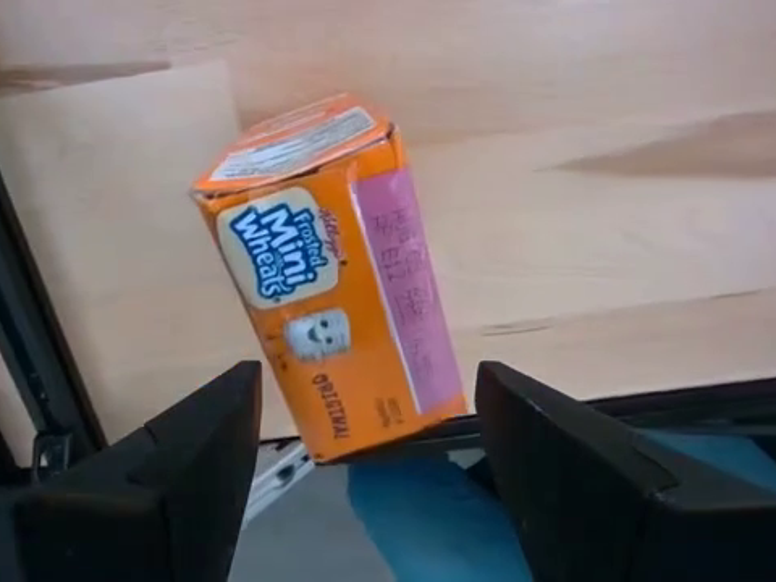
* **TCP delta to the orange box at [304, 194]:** 1 cm to the left, 4 cm up, 1 cm forward
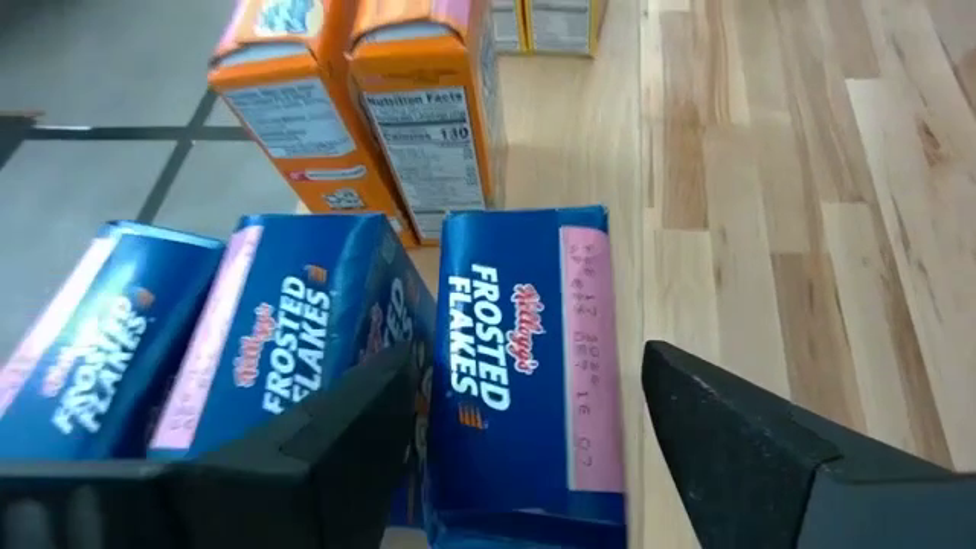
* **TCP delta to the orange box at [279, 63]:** 8 cm to the left, 7 cm up, 8 cm forward
